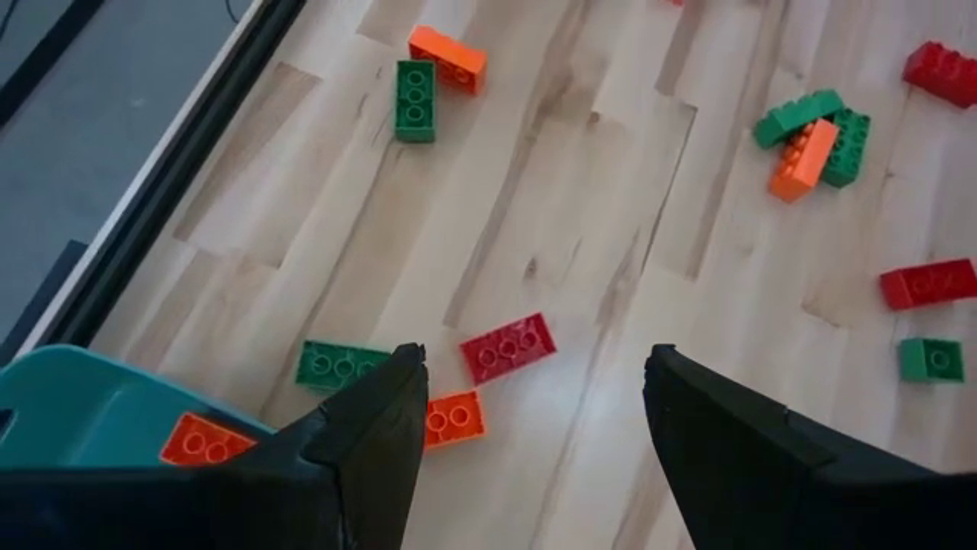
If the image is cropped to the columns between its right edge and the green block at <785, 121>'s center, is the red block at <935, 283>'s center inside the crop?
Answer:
yes
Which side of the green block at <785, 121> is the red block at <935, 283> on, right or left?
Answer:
right
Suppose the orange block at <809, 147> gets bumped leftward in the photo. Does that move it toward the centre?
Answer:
yes
